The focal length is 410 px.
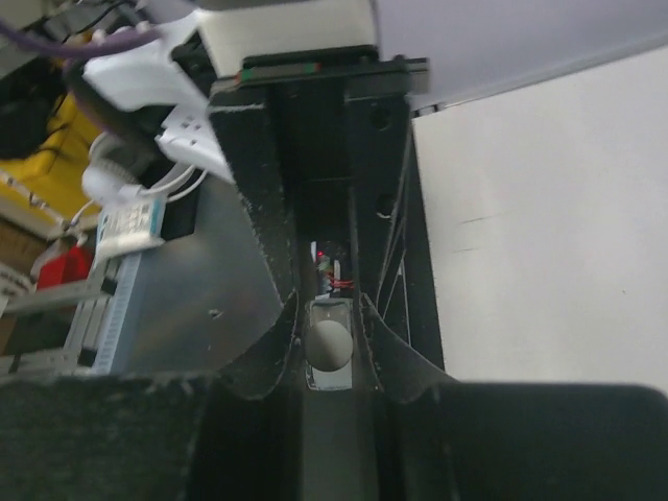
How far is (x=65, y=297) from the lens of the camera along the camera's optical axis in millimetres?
715

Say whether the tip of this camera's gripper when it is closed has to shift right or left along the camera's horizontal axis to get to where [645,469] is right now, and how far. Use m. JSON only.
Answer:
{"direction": "right", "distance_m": 0.025}

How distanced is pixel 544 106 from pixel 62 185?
2.225 meters

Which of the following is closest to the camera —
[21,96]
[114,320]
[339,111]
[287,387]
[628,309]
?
[287,387]

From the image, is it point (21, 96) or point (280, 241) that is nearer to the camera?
point (280, 241)

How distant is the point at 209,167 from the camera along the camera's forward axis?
0.448 meters

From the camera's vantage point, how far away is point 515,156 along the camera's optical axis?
537 millimetres

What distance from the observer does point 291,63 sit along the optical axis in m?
0.141

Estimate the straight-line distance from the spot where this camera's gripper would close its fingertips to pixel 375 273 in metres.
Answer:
0.022

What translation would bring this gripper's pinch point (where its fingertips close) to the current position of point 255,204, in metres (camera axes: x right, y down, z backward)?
(-0.029, -0.037, -0.006)

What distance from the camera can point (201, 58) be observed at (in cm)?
26.0

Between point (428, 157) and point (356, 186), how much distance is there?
474mm

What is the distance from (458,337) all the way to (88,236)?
2.245m

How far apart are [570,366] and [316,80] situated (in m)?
0.392

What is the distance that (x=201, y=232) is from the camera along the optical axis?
68.3cm

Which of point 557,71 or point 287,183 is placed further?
point 557,71

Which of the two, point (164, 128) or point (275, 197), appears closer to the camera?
point (275, 197)

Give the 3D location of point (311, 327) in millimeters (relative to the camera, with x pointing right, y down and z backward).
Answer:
(-7, 21, -119)

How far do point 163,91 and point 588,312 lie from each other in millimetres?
458

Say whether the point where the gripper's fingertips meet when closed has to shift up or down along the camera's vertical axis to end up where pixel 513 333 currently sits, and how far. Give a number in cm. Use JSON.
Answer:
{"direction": "down", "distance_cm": 6.5}

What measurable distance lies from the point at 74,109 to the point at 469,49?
2.233 meters

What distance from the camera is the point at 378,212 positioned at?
153mm

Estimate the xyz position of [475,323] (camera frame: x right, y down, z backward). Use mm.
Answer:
(156, 75, -453)

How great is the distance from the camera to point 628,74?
0.530 m

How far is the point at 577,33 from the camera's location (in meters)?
0.568

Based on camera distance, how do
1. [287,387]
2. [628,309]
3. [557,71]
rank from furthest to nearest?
[557,71] → [628,309] → [287,387]

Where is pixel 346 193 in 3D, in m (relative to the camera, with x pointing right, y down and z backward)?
(0.005, -0.027, -0.178)
